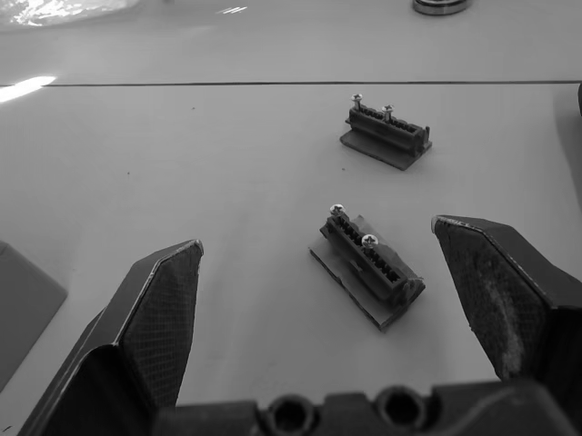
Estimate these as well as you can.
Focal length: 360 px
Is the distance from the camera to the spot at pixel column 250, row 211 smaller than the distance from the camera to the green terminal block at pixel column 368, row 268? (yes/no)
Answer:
no
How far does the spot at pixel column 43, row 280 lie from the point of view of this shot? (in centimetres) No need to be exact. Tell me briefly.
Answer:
The camera is 16 centimetres from the spot at pixel column 43, row 280.
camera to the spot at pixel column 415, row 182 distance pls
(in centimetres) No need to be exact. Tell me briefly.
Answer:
About 18 centimetres.
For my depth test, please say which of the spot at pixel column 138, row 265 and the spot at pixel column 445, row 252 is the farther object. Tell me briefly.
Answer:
The farther one is the spot at pixel column 445, row 252.
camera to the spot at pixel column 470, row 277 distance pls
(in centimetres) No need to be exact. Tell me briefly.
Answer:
Somewhere near 8 centimetres.
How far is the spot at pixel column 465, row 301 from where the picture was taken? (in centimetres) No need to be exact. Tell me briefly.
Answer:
That's 9 centimetres.
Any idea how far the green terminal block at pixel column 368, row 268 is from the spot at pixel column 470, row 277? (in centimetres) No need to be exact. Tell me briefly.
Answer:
About 6 centimetres, straight-line.
